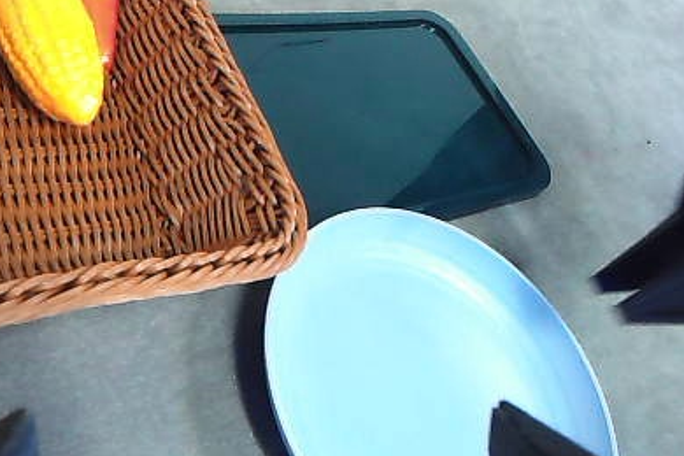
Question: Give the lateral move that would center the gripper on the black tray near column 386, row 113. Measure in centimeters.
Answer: 7.7 right

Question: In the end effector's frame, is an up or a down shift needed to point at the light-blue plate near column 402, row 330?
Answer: down

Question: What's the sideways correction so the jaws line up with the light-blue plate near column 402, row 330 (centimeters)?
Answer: 7.0 right

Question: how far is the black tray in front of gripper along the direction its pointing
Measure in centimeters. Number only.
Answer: 40.6

